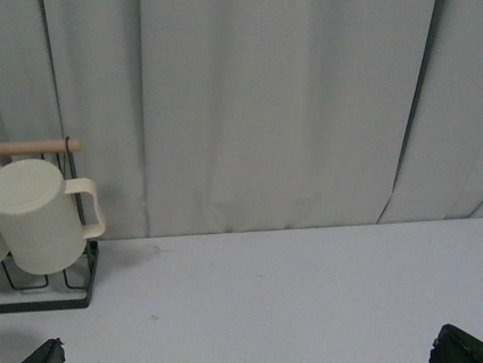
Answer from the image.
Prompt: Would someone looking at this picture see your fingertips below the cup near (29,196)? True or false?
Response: True

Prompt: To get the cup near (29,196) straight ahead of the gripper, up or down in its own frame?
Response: Down

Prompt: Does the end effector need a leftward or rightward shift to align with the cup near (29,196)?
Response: Left

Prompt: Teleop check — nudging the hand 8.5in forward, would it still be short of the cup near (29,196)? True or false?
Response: True

